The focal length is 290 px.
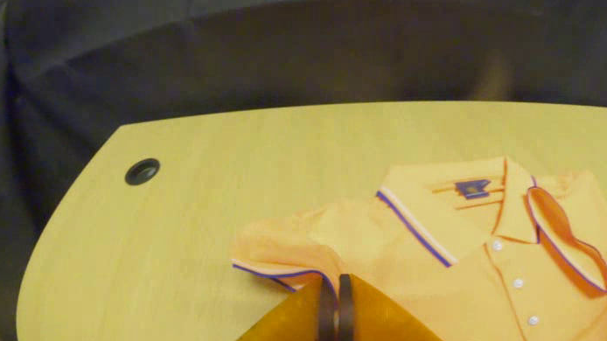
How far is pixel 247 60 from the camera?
403 mm

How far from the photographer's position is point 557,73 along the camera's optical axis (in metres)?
0.353

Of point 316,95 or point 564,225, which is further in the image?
point 316,95

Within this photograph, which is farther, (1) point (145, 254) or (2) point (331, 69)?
(2) point (331, 69)

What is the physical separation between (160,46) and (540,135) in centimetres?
63.9

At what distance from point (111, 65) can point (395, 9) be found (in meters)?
0.508

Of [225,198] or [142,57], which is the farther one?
[142,57]

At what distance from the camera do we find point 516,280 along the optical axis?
165 mm

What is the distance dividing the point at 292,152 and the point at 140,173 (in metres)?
0.213

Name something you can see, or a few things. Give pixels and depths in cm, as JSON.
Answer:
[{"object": "orange polo shirt", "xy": [474, 276], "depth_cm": 18.0}, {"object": "wooden table", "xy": [159, 259], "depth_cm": 23.4}]

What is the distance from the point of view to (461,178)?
26.5 centimetres

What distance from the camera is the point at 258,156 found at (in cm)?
34.3

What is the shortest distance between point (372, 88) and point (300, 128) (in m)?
0.149

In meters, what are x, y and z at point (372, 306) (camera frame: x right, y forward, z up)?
(0.029, 0.109, -0.070)

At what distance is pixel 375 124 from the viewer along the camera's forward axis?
14.72 inches

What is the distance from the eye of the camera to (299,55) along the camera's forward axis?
0.395 meters

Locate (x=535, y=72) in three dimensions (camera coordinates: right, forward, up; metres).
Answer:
(0.437, 0.363, 0.212)

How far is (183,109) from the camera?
1.527 feet
